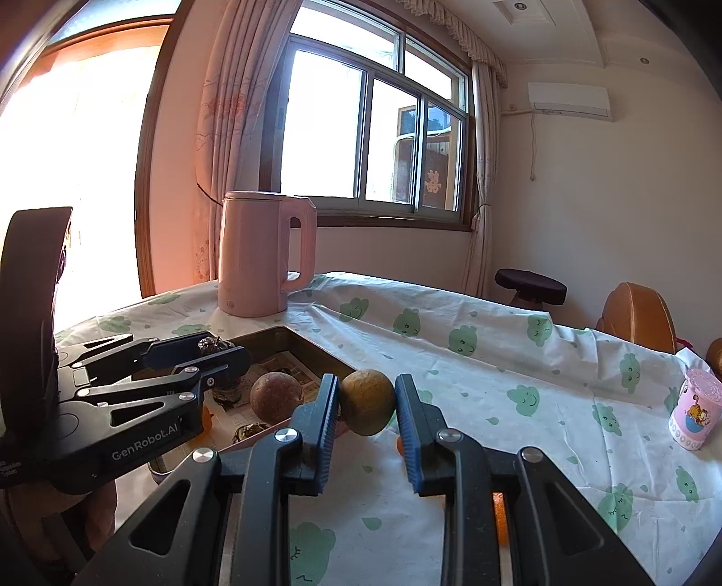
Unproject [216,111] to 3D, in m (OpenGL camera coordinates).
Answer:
(-0.552, 0.748, -0.725)

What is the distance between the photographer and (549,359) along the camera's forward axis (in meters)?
0.324

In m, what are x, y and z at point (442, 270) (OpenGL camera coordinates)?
(0.614, 0.318, -2.103)

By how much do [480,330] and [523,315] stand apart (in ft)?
0.262

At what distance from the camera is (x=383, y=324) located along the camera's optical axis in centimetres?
44.5

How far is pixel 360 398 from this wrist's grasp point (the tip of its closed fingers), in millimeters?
24

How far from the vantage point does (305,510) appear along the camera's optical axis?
154 millimetres

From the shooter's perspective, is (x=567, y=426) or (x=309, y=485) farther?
(x=567, y=426)

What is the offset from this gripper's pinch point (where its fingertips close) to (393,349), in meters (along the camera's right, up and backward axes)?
(0.039, -0.018, -0.253)

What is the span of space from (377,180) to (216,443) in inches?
66.04

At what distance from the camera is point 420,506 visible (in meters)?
0.163

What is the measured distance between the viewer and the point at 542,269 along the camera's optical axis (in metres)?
2.050

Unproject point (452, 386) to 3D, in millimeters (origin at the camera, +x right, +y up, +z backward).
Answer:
(104, -90, -308)

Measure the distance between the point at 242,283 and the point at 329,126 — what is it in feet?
4.072

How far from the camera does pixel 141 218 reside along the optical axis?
76.9 cm

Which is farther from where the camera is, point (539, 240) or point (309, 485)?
point (539, 240)

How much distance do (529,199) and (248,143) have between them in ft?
7.375

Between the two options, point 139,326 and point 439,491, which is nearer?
point 439,491

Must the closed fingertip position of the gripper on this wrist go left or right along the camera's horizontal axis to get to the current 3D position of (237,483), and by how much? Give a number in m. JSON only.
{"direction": "left", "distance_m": 0.036}

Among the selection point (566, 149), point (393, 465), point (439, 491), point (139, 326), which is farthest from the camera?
point (566, 149)

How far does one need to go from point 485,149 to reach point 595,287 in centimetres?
146.9

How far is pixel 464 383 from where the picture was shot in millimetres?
314

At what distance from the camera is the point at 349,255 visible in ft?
4.881

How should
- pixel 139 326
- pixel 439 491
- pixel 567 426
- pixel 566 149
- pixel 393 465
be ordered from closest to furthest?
pixel 439 491 → pixel 393 465 → pixel 567 426 → pixel 139 326 → pixel 566 149

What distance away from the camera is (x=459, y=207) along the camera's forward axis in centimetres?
213.3

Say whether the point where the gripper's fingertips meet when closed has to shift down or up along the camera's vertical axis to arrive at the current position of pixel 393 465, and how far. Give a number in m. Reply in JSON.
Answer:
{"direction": "down", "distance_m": 0.091}

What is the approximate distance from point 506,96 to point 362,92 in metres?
1.668
